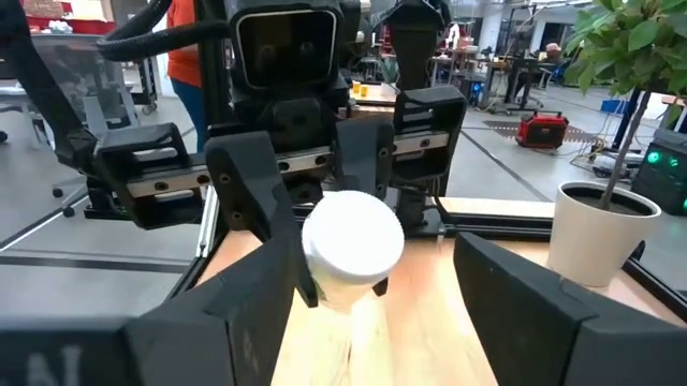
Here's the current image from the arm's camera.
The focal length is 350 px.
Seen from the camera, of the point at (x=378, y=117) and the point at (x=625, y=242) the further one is the point at (x=625, y=242).
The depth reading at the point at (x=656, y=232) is 2523 mm.
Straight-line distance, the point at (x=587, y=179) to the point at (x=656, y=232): 896 mm.
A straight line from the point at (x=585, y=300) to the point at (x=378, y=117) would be 124 mm long.
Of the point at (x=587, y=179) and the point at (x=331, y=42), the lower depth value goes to the point at (x=331, y=42).
